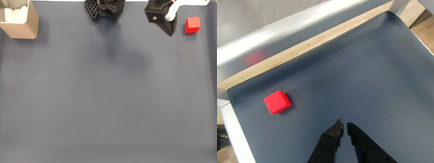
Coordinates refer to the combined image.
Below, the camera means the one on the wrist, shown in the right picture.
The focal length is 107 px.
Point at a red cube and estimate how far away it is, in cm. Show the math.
Location: (277, 102)
Opposite edges: (272, 93), (282, 111)
Span in the image = √((282 - 272)² + (111 - 93)²) = 21 px
Real span ≈ 3.6 cm
Distance from the camera = focal length × real span / span in the image = 107 × 3.6 / 21 = 18.3 cm
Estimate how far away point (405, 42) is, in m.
0.27
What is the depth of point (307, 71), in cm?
23.6
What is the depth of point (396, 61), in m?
0.25
